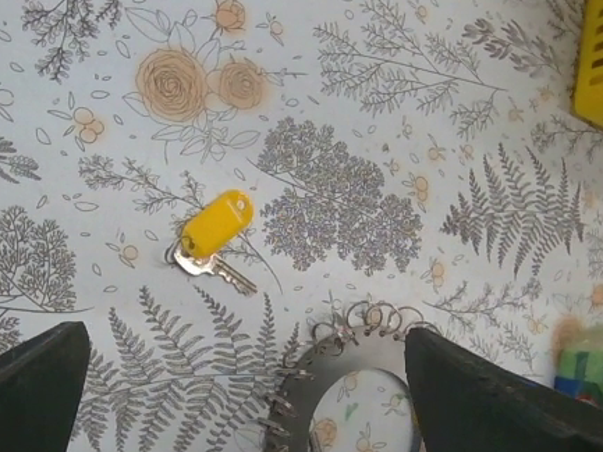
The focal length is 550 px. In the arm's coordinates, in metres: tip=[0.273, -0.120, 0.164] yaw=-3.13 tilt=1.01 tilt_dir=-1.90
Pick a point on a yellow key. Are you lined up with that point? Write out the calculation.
Yellow key: at (206, 234)
Going straight down, the gripper lands at: (112, 320)
Gap right in the image ~ 0.048 m
Gap up in the image ~ 0.046 m
Image right, in the arm's axes = (cos(yaw), sin(yaw)) = (cos(-3.13), sin(-3.13)) = (-1.000, -0.012)
Image up, in the arm's axes = (-sin(yaw), cos(yaw)) = (0.012, -1.000)
Move = gap right * image right + gap up * image up = 0.048 * (-1.000, -0.012) + 0.046 * (0.012, -1.000) = (-0.047, -0.047) m
Target = tip + move = (0.273, -0.120) + (-0.047, -0.047) = (0.226, -0.167) m
Distance to move = sqrt((-0.047)**2 + (-0.047)**2) = 0.066 m
Lined up (within 0.02 m)? 0.066 >= 0.02, so no
